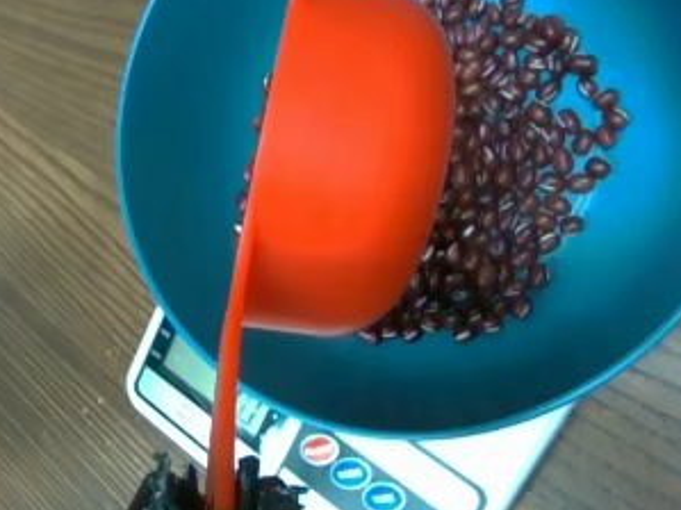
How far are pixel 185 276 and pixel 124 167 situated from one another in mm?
38

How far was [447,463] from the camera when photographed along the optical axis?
254 mm

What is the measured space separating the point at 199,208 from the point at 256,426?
9.5cm

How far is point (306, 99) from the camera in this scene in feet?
0.335

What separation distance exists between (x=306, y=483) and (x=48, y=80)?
0.238 metres

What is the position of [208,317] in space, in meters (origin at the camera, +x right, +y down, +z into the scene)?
(-0.039, 0.018, 0.213)

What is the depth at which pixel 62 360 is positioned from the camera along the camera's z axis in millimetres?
343

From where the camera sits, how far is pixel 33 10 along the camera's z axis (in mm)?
372

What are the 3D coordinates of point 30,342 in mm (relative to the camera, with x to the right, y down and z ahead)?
(-154, 44, 351)

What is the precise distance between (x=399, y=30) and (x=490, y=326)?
0.137 meters

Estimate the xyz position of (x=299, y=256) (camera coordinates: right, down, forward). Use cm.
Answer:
(-0.6, 0.0, 10.7)

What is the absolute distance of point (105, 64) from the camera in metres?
0.350

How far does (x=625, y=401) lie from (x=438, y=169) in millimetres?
177

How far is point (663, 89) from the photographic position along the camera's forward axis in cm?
21.5

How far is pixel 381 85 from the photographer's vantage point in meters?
0.106

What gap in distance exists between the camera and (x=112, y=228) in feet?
1.114

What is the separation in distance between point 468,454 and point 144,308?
0.515ft

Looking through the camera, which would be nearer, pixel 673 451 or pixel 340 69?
pixel 340 69

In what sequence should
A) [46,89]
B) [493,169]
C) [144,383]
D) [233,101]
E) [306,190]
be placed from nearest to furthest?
1. [306,190]
2. [493,169]
3. [233,101]
4. [144,383]
5. [46,89]

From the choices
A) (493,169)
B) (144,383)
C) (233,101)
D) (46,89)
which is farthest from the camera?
(46,89)

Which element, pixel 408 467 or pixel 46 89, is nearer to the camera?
pixel 408 467

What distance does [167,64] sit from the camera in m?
0.228
